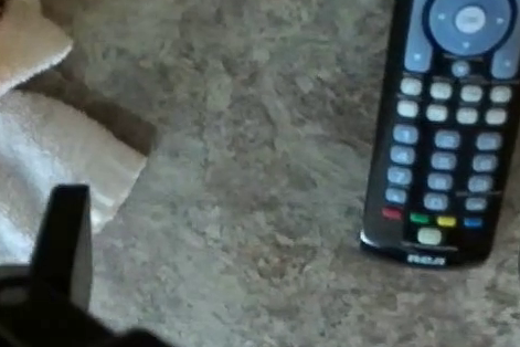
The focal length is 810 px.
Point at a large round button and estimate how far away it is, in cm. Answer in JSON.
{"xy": [471, 11], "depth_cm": 26.0}
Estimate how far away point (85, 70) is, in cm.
32.6
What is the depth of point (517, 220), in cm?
31.9
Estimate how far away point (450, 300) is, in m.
0.338
